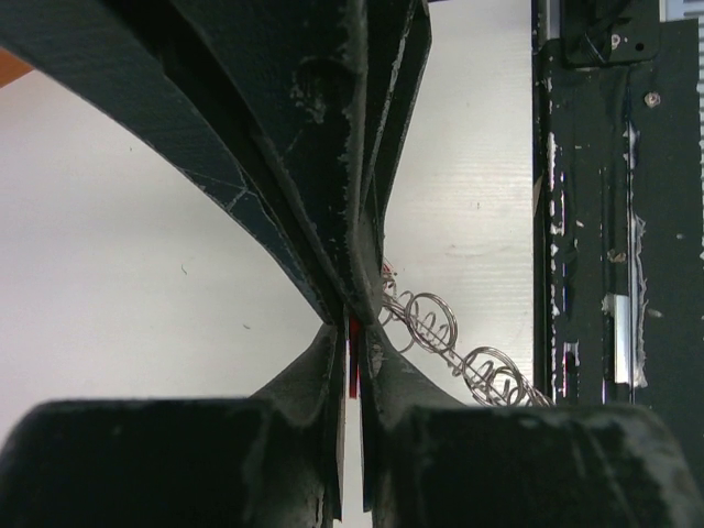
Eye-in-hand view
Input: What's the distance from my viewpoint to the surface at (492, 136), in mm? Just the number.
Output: 357
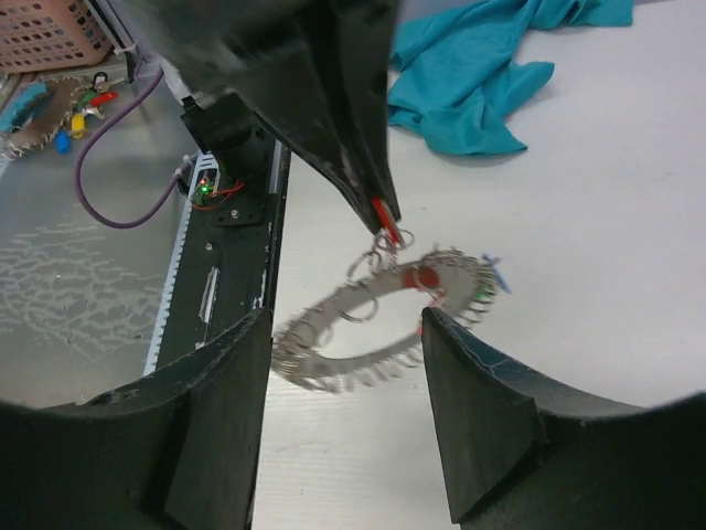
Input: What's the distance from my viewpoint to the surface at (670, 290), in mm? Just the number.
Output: 424
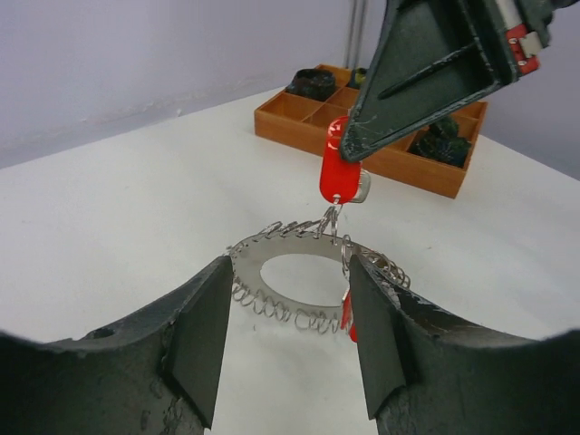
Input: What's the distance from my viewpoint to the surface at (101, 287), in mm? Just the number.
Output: 385
